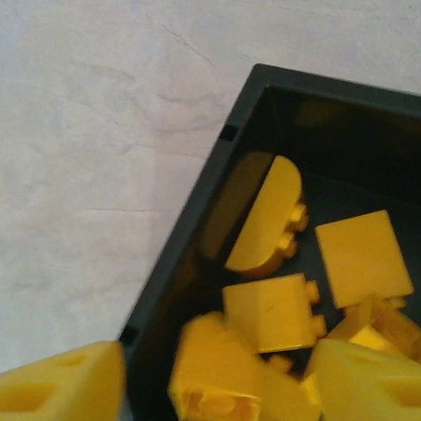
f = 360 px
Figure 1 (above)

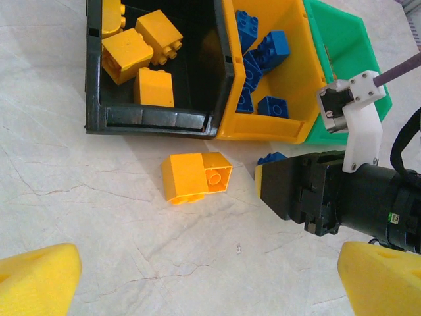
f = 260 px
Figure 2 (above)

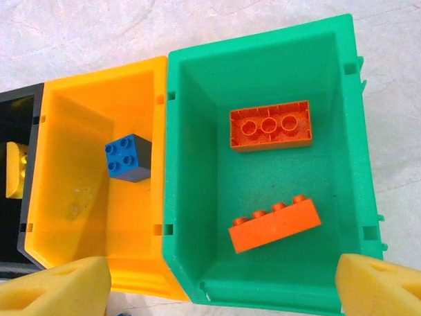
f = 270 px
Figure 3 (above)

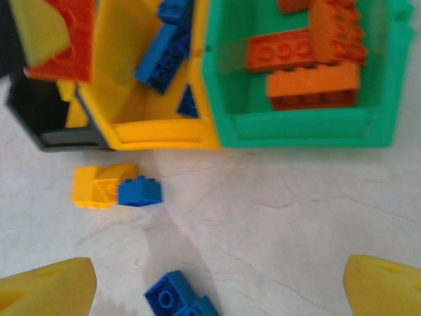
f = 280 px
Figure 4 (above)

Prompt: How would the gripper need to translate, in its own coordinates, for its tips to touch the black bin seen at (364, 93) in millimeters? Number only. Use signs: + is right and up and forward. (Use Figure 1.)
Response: 56, 56, 76

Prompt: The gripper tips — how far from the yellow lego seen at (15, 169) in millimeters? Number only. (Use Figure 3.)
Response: 301

